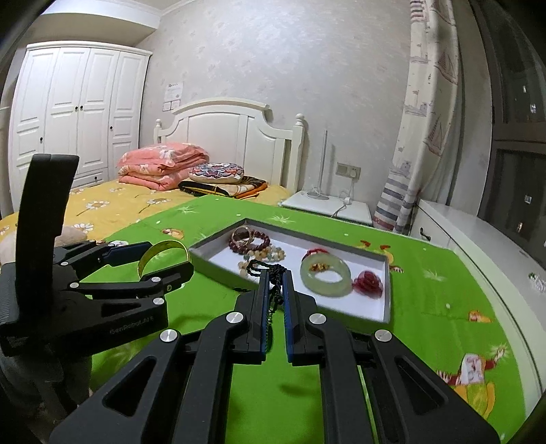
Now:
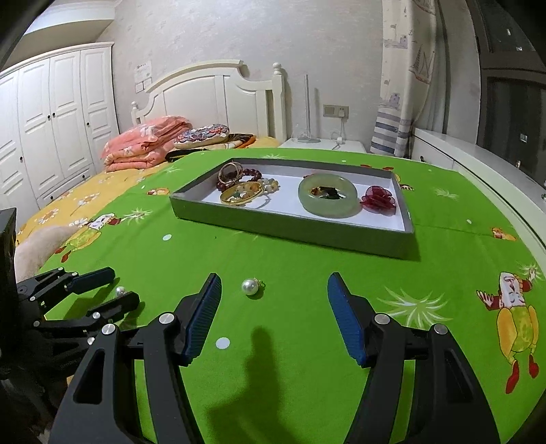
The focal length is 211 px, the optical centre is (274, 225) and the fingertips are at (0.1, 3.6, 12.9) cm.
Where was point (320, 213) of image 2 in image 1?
[315, 290]
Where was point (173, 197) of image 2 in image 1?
[190, 251]
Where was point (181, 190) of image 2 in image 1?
[197, 244]
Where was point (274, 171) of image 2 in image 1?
[282, 239]
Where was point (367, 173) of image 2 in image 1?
[364, 255]
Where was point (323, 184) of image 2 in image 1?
[323, 262]
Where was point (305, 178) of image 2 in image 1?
[308, 254]
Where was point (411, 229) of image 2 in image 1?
[388, 319]
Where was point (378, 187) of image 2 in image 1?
[370, 272]
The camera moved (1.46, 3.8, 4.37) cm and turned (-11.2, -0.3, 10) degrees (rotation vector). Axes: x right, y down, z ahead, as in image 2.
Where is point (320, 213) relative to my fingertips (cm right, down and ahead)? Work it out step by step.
In image 1: (315, 290)
Lens distortion: too large to triangulate
Depth by eye: about 24.5 cm
Right of the camera = (x - centre x) * depth / focal length = (320 - 274) * 24.5 / 211 = 5.3 cm
Down from the camera = (y - centre y) * depth / focal length = (213 - 225) * 24.5 / 211 = -1.4 cm
Offset = (right, down, depth) - fingertips = (5.3, -1.4, 24.5) - (0.1, 3.6, 12.9) = (5.2, -5.0, 11.6) cm
Between the fingers? no
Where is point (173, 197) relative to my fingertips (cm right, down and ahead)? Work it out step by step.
In image 1: (190, 251)
Lens distortion: too large to triangulate
Depth by eye: about 25.1 cm
Right of the camera: about -13.2 cm
Down from the camera: about -3.6 cm
Offset = (right, down, depth) - fingertips = (-13.2, -3.6, 25.1) - (0.1, 3.6, 12.9) = (-13.3, -7.2, 12.2) cm
Between the fingers? no
